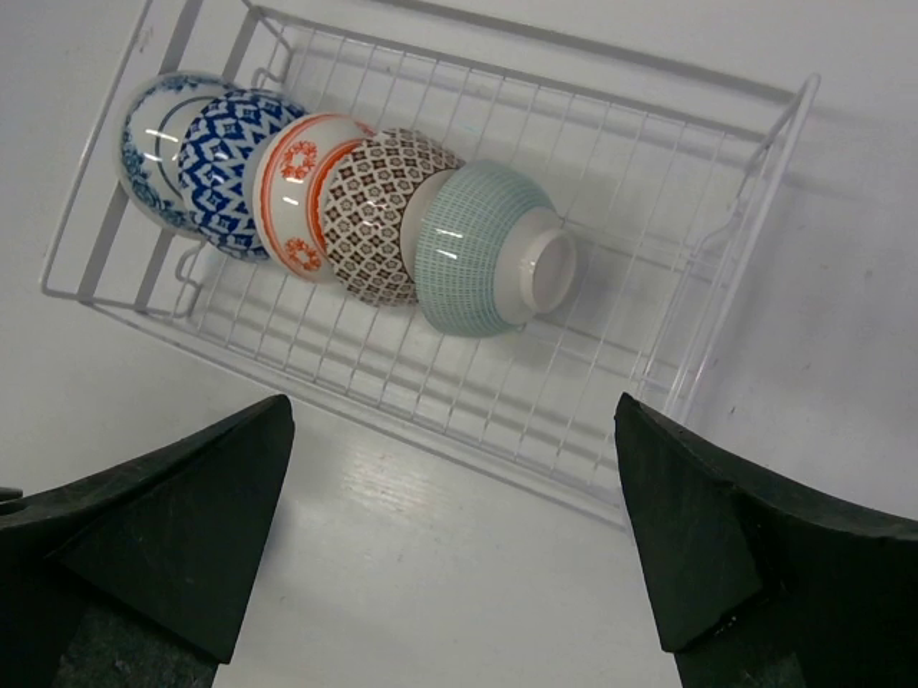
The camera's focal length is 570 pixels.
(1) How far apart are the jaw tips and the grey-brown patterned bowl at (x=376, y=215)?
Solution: 0.195 m.
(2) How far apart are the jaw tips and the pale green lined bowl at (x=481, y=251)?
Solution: 0.170 m.
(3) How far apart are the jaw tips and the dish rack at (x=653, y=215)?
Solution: 0.326 m.
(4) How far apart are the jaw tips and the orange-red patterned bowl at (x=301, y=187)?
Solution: 0.229 m.
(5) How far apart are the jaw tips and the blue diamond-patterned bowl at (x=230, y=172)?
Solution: 0.265 m.
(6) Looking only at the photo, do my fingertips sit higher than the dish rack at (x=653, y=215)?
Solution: No.
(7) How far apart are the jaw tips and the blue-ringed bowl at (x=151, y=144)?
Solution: 0.322 m.
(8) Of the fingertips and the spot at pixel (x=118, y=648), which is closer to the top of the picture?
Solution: The fingertips.
